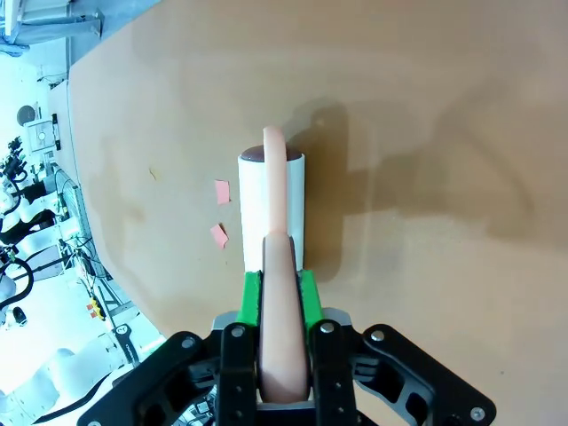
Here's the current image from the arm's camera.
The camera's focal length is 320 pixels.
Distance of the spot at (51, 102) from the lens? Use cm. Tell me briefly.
The spot at (51, 102) is at a depth of 169.9 cm.
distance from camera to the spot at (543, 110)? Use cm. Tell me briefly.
The distance from the camera to the spot at (543, 110) is 10.7 cm.
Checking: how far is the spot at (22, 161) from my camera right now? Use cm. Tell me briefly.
The distance from the camera to the spot at (22, 161) is 146.6 cm.
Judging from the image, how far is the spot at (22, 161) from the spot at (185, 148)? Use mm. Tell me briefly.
The straight-line distance between the spot at (22, 161) and the spot at (185, 148) is 1883 mm.
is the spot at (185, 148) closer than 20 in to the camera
Yes.
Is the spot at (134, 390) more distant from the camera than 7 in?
No.
